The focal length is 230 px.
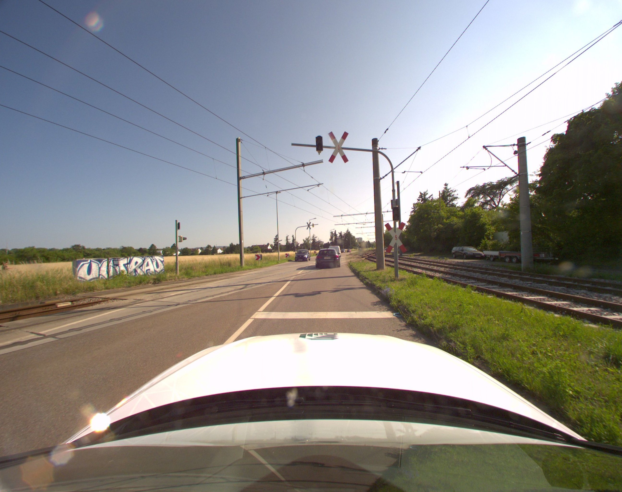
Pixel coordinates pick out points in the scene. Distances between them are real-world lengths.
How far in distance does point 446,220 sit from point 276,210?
31.0 metres

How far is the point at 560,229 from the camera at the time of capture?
16.4 m

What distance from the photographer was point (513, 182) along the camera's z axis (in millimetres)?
49453

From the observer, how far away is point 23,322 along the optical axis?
16.4 ft

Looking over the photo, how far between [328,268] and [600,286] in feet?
39.7

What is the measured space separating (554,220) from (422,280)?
16039 millimetres

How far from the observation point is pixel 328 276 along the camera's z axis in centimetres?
1178

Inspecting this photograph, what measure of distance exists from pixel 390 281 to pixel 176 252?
11.6m

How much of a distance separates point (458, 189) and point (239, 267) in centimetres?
7824

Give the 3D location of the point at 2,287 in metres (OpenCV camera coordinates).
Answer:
(-10.25, 1.38, 7.63)

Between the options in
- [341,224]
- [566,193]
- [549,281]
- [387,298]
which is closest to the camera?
[387,298]

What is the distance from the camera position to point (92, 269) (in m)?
11.2

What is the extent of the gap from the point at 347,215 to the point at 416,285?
34.8 metres

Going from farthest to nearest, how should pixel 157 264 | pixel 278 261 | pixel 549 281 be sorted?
pixel 278 261
pixel 157 264
pixel 549 281

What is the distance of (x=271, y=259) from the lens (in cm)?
2796

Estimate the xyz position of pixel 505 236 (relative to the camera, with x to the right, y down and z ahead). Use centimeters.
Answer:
(2257, -102, 2765)

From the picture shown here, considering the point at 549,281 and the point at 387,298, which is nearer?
the point at 387,298

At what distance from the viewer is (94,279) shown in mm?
11212

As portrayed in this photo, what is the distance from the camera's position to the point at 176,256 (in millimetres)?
13050

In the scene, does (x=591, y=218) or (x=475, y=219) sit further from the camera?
(x=475, y=219)

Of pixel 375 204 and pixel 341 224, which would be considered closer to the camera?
pixel 375 204

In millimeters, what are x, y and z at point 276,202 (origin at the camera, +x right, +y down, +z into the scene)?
(-4853, -5173, 29134)

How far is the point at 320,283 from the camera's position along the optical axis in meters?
9.62
